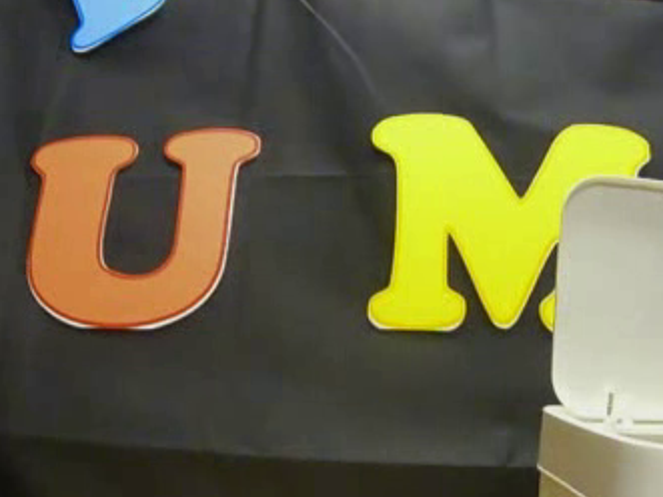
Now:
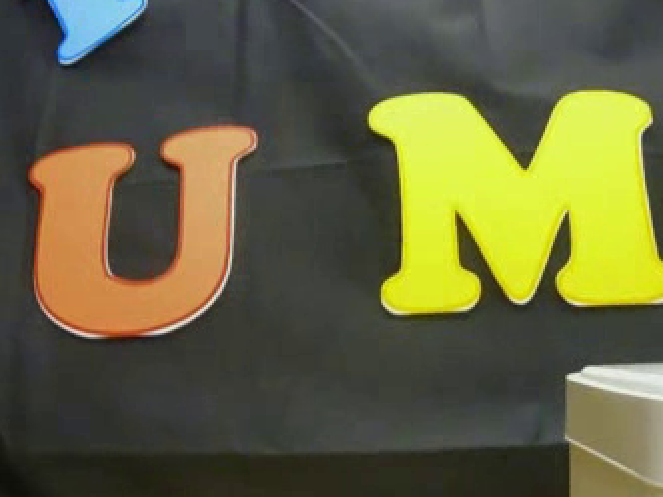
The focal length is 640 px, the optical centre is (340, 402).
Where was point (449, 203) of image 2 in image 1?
[443, 224]
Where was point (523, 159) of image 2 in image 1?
[520, 186]
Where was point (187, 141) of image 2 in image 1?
[191, 140]
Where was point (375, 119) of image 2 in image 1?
[379, 134]
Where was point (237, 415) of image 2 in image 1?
[217, 416]
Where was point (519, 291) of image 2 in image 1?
[504, 316]
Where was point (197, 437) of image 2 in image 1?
[176, 435]
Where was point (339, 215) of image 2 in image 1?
[334, 226]
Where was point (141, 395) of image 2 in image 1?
[124, 389]
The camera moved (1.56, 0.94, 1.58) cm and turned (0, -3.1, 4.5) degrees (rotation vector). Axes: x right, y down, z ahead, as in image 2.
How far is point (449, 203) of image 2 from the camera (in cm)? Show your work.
In image 1: (443, 224)
Lens distortion: too large to triangulate
Depth ≈ 64.6 cm
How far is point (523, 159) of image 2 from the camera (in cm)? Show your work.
In image 1: (520, 186)
Lens distortion: too large to triangulate
Depth ≈ 63.5 cm
